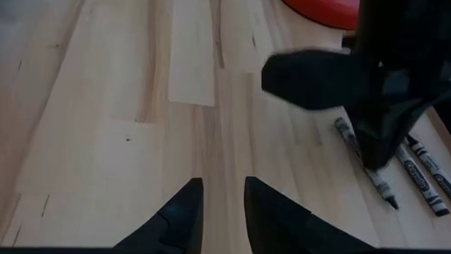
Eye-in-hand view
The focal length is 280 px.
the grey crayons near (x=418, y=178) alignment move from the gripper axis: 7.1 in to the right / 2.3 in down
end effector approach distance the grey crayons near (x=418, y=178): 4.8 in
